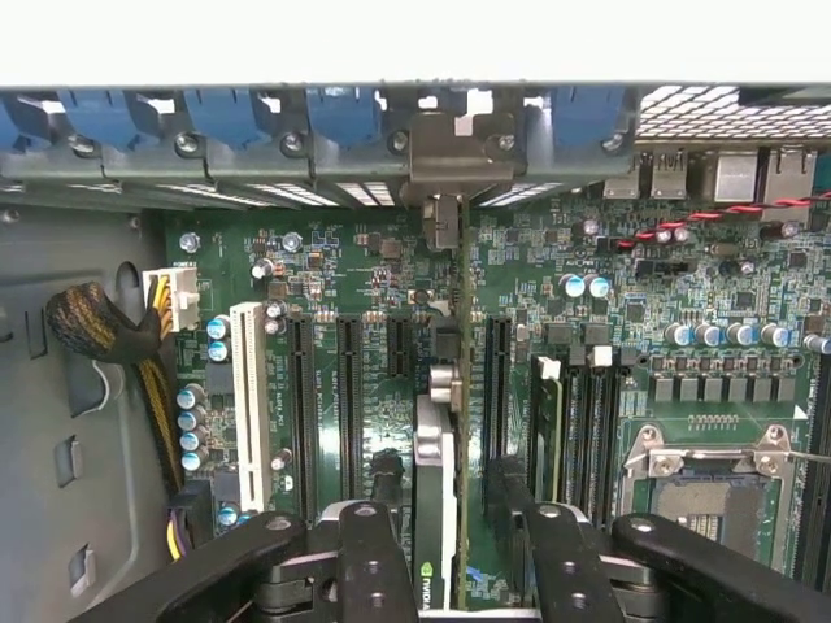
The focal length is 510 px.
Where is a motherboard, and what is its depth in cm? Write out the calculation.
Location: (642, 356)
Edge pixels: (179, 417), (817, 388)
Span in the image = sqrt((817 - 179)^2 + (417 - 388)^2) = 639 px
True span: about 27.2 cm
Depth = focal length * true span / span in the image = 510 * 27.2 / 639 = 21.7 cm
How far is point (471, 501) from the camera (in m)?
0.224
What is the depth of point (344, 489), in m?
0.223
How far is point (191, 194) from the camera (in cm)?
13.9
